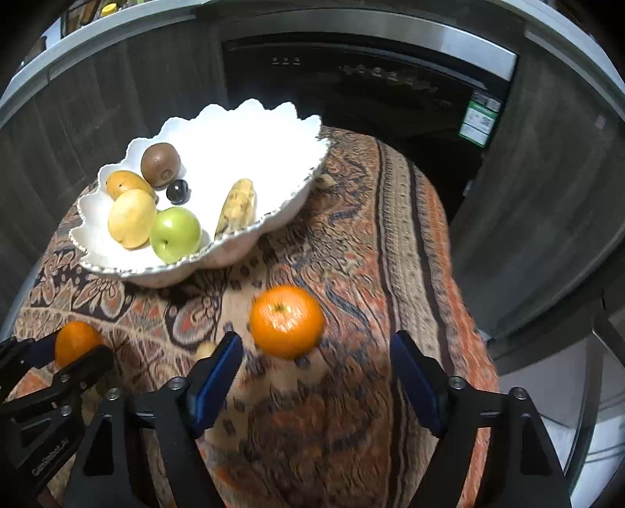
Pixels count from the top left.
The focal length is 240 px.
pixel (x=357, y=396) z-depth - 14.2 cm
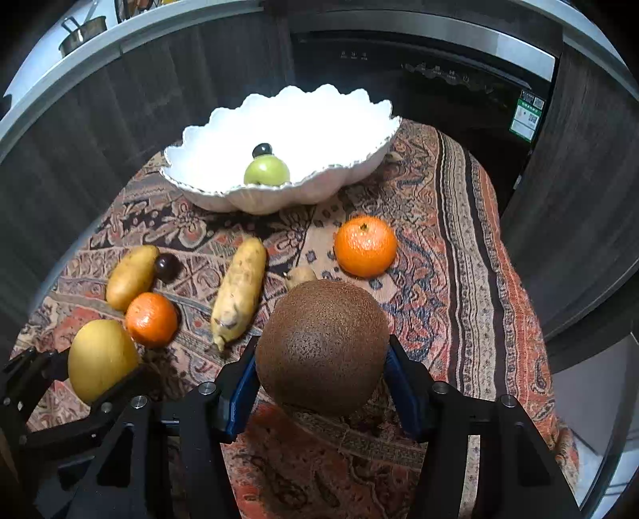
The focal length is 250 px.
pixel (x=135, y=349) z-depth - 11.9 cm
